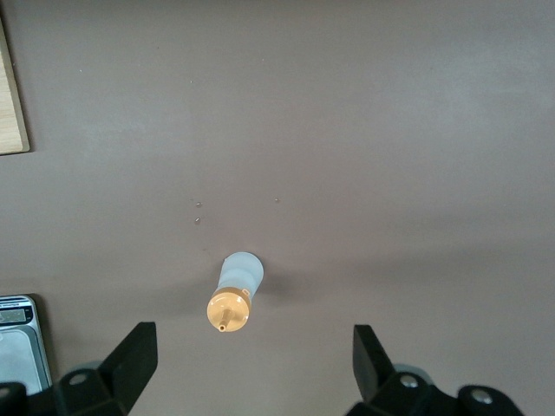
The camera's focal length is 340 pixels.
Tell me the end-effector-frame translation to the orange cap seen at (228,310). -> Left: 2.0 inches, down: 3.7 inches, forward: 9.6 inches
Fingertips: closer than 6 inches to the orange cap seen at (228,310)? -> No
